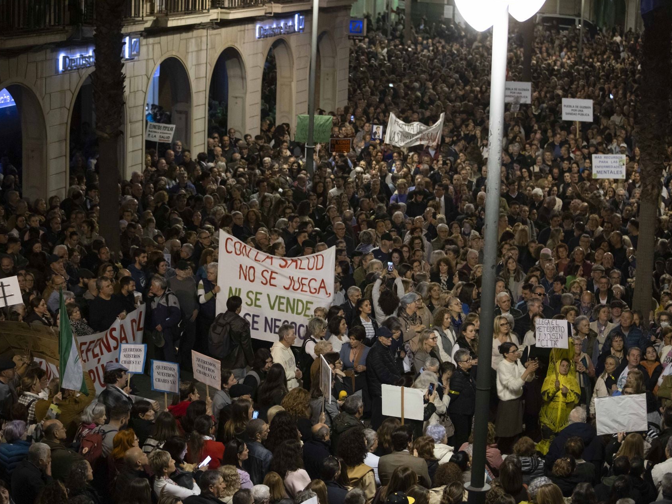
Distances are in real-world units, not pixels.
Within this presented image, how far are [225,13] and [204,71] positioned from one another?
1519 mm

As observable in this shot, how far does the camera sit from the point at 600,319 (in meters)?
12.7

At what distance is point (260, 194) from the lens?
62.6 ft

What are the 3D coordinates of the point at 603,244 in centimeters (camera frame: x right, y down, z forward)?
(379, -11, 1584)

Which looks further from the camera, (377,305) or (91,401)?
(377,305)

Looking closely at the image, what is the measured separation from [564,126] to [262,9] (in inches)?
337

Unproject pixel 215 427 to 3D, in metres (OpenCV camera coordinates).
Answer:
(-1.06, 1.55, 9.79)

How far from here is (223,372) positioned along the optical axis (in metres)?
10.5

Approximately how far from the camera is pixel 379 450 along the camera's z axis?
959 centimetres

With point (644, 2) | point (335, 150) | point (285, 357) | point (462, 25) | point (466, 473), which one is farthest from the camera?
point (462, 25)

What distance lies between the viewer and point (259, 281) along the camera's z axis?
12.8m

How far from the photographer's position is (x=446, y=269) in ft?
47.4

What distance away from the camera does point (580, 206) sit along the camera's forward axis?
18.3 m

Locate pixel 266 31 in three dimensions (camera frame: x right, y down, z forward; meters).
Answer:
(-1.92, -6.08, 30.73)

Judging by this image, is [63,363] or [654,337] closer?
[63,363]

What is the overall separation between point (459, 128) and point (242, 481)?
2055 cm

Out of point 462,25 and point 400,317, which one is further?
point 462,25

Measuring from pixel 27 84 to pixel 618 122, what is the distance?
634 inches

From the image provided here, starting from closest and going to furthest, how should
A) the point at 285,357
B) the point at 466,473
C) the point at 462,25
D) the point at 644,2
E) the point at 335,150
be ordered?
1. the point at 466,473
2. the point at 285,357
3. the point at 644,2
4. the point at 335,150
5. the point at 462,25

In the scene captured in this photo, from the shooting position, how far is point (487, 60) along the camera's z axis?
134 feet

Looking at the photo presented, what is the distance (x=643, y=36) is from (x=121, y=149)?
40.8ft

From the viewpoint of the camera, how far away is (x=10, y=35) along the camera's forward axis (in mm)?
18838

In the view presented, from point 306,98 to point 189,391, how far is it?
79.9 ft
